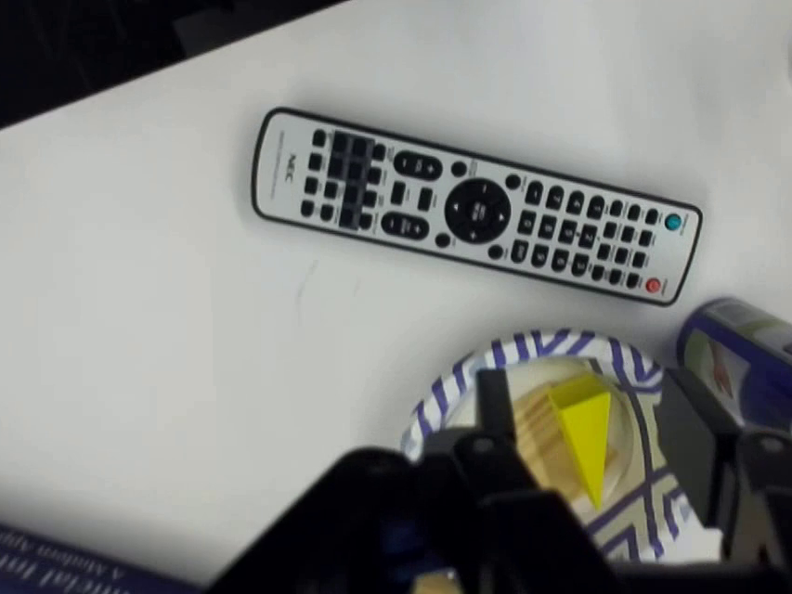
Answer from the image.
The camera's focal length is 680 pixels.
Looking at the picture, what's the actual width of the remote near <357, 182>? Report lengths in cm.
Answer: Around 5.0 centimeters, I'd say.
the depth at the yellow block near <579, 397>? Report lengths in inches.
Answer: Depth: 13.4 inches.
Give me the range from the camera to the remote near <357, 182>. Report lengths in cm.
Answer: 31.0 centimeters from the camera.
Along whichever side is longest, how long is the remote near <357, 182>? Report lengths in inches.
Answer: It measures roughly 8.4 inches.
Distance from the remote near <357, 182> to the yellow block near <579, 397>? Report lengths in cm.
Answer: About 15.0 centimeters apart.
